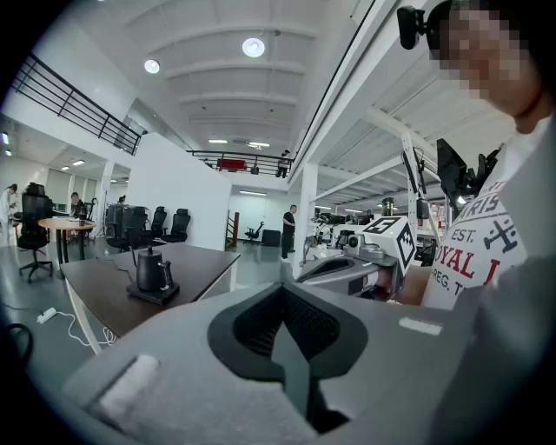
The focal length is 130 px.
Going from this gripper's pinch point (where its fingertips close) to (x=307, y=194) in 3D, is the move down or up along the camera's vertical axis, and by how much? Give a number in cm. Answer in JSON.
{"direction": "up", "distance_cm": 53.3}

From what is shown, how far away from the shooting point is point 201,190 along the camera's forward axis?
116.53 inches

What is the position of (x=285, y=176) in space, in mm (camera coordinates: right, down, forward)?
(238, -1790, 5220)

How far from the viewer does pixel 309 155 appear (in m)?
2.136

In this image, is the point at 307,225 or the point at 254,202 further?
the point at 254,202

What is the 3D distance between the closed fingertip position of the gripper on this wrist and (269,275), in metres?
2.620

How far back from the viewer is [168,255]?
0.823 meters

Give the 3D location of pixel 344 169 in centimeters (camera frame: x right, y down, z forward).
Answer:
(157.1, -124.8, 287.5)

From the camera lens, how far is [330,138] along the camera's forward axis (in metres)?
1.511

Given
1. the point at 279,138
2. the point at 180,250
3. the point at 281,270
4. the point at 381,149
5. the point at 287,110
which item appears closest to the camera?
the point at 180,250

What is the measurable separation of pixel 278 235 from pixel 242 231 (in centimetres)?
150.3

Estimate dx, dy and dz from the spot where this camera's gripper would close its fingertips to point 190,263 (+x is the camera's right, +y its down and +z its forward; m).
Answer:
(-0.609, 0.241, 0.656)

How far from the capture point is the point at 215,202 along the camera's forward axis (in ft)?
10.081

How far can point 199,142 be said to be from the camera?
20.762ft

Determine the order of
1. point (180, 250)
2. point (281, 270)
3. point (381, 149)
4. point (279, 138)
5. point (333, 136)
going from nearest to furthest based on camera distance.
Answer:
point (180, 250) → point (333, 136) → point (381, 149) → point (281, 270) → point (279, 138)

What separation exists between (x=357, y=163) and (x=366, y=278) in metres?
3.114

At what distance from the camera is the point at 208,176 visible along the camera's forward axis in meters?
3.014

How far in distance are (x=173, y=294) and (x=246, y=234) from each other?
493.1 cm

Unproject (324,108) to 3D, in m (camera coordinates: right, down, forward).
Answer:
(0.545, -1.366, 1.260)

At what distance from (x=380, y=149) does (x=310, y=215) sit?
175.7 centimetres

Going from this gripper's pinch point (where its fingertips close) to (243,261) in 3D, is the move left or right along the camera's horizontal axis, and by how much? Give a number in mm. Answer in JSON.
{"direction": "left", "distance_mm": 910}

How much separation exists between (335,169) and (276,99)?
3632mm

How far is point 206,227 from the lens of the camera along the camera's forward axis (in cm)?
298.2

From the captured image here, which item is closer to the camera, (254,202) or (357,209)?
(357,209)

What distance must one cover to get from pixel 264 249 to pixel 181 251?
12.517 ft

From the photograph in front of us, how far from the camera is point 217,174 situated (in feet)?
10.110
